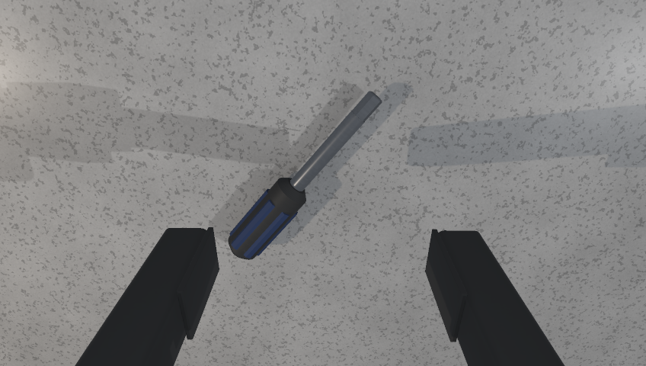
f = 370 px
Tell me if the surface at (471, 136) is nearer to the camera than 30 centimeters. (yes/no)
yes

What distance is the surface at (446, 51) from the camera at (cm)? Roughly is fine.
14 centimeters

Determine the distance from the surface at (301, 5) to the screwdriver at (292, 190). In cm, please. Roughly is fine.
7 centimeters

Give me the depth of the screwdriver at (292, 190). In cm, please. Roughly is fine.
15 centimeters

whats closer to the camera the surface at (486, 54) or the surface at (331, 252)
the surface at (486, 54)

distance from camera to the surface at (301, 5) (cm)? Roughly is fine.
13 centimeters

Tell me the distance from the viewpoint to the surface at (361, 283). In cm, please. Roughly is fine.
19 centimeters

